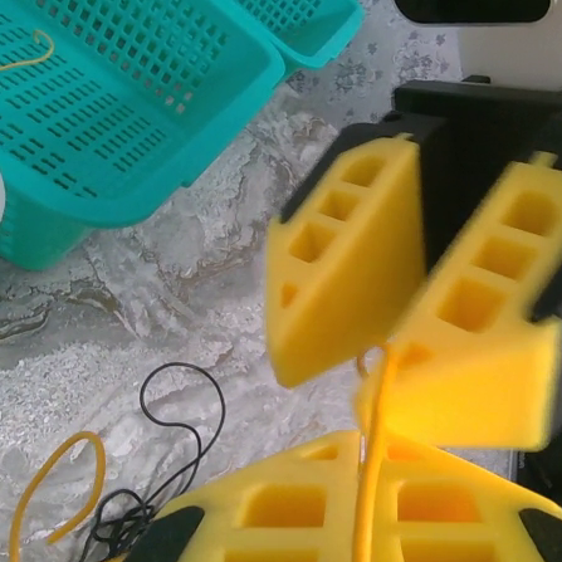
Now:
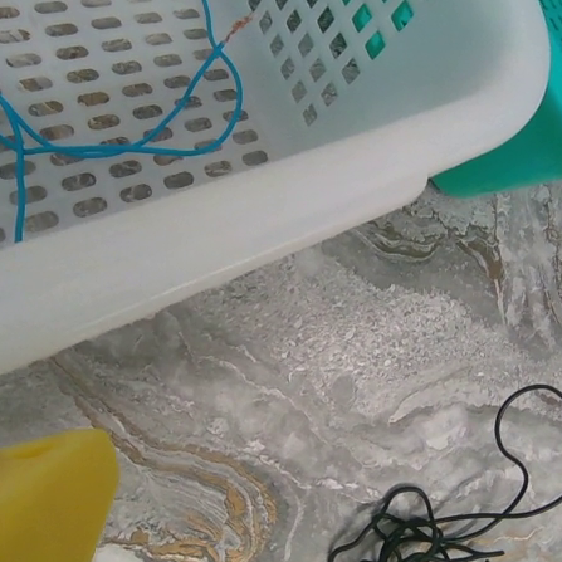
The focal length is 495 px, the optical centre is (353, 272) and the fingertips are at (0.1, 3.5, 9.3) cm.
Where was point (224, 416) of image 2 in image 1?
out of view
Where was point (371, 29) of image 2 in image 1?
out of view
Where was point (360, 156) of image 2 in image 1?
out of view
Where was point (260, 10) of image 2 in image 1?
out of view
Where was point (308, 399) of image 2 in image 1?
out of view
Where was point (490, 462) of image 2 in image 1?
[174, 438]
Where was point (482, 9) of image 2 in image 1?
out of view
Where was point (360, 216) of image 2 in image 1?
out of view
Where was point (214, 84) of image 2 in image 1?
out of view
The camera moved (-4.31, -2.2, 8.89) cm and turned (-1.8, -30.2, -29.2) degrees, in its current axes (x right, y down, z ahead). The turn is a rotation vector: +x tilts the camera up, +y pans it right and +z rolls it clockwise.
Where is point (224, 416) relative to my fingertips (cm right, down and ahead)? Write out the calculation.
Same point in image 1: out of view, so can't triangulate
Depth by eye: about 17.8 cm
Right of the camera = (x - centre x) * depth / focal length = (224 - 353) * 17.8 / 495 = -4.6 cm
Down from the camera = (y - centre y) * depth / focal length = (416 - 272) * 17.8 / 495 = 5.2 cm
From the fingertips = (right, down, depth) - fingertips = (-4.6, 5.2, 17.8) - (0.1, 3.5, 9.3) = (-4.7, 1.7, 8.5) cm
Between the fingers? no
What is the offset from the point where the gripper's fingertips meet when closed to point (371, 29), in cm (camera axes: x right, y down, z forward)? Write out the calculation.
Same point in image 1: out of view, so can't triangulate
Depth by eye: about 15.8 cm
Right of the camera = (x - centre x) * depth / focal length = (371 - 353) * 15.8 / 495 = 0.6 cm
Down from the camera = (y - centre y) * depth / focal length = (29 - 272) * 15.8 / 495 = -7.8 cm
From the fingertips = (right, down, depth) - fingertips = (0.6, -7.8, 15.8) - (0.1, 3.5, 9.3) = (0.5, -11.3, 6.5) cm
Between the fingers? no
